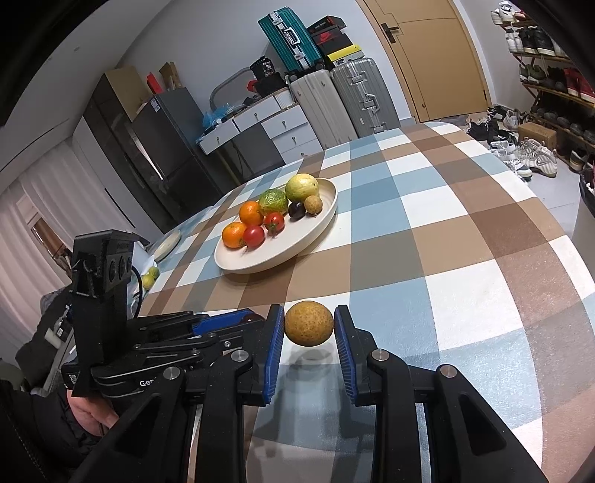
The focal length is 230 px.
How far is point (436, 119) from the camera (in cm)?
165.7
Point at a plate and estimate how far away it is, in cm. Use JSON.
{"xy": [170, 242], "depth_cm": 92.1}
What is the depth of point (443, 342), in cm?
12.3
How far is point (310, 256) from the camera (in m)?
0.255
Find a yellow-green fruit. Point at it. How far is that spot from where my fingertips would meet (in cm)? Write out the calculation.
Where the fingertips would meet: pixel (309, 320), depth ≈ 12.9 cm
Yellow-green fruit: pixel (308, 321), depth ≈ 11.6 cm
Ahead = object depth - fingertip depth = 11.6 - 12.9 = -1.3 cm
Right of the fingertips ≈ -0.1 cm
Down from the fingertips ≈ -0.3 cm
Total distance = √(ahead² + right² + down²) = √((-1.3)² + (-0.1)² + (-0.3)²) = 1.3 cm
